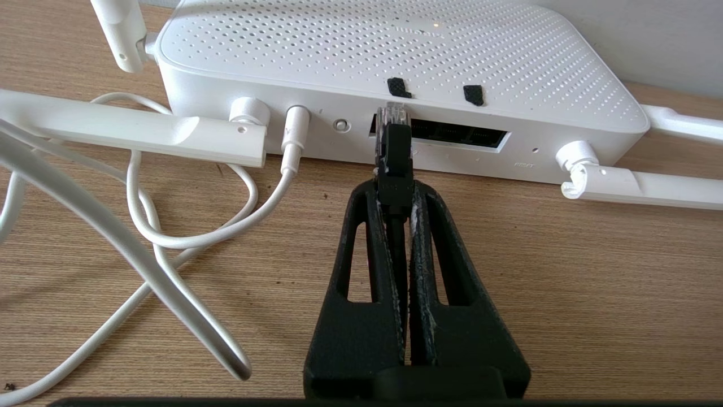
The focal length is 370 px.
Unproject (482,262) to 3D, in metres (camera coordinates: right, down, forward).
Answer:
(0.044, 0.020, 0.135)

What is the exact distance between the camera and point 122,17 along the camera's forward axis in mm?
133

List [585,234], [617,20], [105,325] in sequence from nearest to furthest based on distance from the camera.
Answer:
[105,325] < [585,234] < [617,20]

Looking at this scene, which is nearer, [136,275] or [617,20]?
[136,275]

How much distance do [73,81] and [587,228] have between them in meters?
0.231

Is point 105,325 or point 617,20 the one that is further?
point 617,20

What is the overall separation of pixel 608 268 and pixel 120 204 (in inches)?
7.21

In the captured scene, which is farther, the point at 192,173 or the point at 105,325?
the point at 192,173

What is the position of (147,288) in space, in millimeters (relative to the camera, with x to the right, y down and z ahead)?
(-64, 23, 106)

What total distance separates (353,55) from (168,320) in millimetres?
112

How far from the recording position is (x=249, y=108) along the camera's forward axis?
4.97 inches

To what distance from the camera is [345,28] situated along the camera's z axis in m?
0.153

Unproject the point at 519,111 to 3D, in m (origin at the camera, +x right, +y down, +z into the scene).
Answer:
(0.059, -0.037, 0.138)

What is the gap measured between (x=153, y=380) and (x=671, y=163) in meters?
0.251

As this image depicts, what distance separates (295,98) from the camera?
0.128 m

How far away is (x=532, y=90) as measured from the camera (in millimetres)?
148

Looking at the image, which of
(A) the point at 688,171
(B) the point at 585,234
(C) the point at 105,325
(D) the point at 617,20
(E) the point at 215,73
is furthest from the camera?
(D) the point at 617,20

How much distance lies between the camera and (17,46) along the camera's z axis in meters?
0.164

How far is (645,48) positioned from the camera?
9.93 inches

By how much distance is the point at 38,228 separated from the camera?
11.3cm

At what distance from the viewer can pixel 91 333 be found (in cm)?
9.8

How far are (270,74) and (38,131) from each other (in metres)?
0.072

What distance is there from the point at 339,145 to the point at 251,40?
5.1 centimetres
